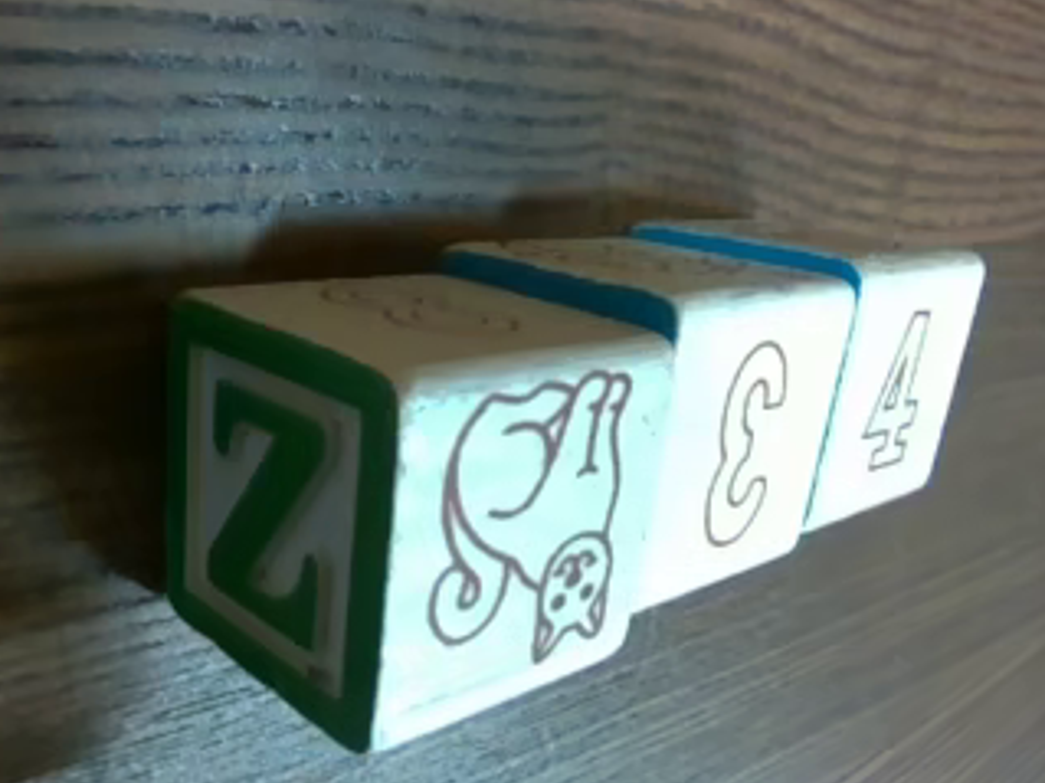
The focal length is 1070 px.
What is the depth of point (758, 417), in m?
0.097
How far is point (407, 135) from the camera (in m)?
0.100
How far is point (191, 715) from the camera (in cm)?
10.6
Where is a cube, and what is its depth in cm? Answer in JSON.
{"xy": [417, 414], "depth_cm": 6.9}
